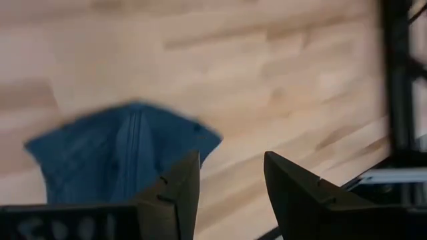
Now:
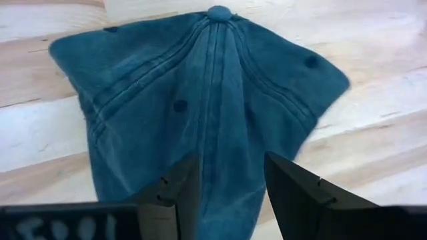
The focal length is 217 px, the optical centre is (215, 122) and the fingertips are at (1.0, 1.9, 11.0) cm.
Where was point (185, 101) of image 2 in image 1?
[117, 163]
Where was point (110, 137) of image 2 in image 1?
[67, 194]
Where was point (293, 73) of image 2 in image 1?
[184, 137]
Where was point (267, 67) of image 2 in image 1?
[170, 135]
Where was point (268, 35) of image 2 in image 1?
[168, 116]
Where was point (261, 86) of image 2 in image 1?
[167, 148]
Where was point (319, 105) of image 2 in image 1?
[201, 154]
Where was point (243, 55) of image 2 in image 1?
[152, 130]
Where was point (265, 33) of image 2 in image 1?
[166, 114]
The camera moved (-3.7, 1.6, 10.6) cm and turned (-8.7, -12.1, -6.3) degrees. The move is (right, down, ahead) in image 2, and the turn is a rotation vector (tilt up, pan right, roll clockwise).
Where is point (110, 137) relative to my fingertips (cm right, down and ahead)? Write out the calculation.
Same point in image 1: (67, 194)
Lens distortion: small, but the shift is too small to rely on once the turn is undone
Depth ≈ 15.4 cm
Right of the camera = (x - centre x) · depth / focal length = (110 - 215) · 15.4 / 217 = -7.5 cm
Down from the camera = (y - centre y) · depth / focal length = (137 - 122) · 15.4 / 217 = 1.1 cm
Offset = (right, down, depth) - fingertips = (-7.5, 1.1, 15.4) - (1.0, 1.9, 11.0) = (-8.5, -0.8, 4.4) cm
Between the fingers? no
